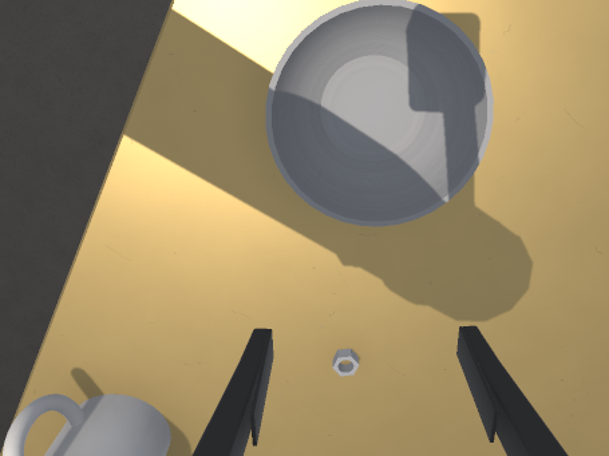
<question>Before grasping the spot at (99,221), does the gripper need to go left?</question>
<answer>Yes</answer>
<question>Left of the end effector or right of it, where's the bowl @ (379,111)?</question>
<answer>Right</answer>
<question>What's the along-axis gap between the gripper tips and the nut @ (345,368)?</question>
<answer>Roughly 0.13 m</answer>
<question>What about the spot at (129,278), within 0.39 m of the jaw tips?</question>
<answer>Yes</answer>
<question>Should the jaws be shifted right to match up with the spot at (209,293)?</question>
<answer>No</answer>
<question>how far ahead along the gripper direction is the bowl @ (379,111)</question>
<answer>Roughly 0.13 m</answer>
